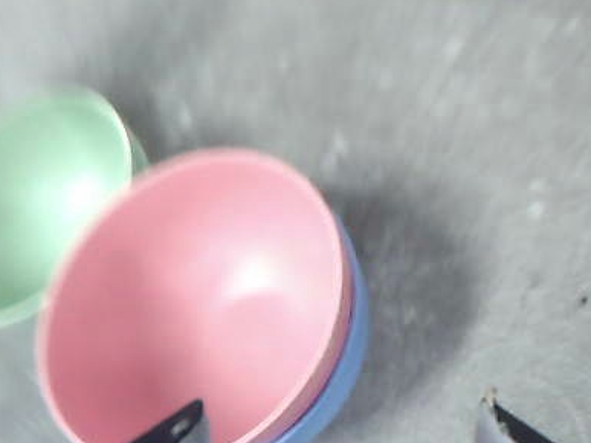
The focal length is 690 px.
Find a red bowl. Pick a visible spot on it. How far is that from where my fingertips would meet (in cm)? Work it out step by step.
Where the fingertips would meet: pixel (343, 418), depth ≈ 13.4 cm
Red bowl: pixel (196, 297), depth ≈ 38.5 cm
Ahead = object depth − fingertip depth = 38.5 − 13.4 = 25.1 cm
Right of the fingertips ≈ -8.3 cm
Down from the fingertips ≈ -1.9 cm
Straight-line distance = √(ahead² + right² + down²) = √(25.1² + (-8.3)² + (-1.9)²) = 26.5 cm
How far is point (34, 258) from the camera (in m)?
0.446
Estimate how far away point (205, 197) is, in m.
0.353
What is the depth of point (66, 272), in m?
0.338
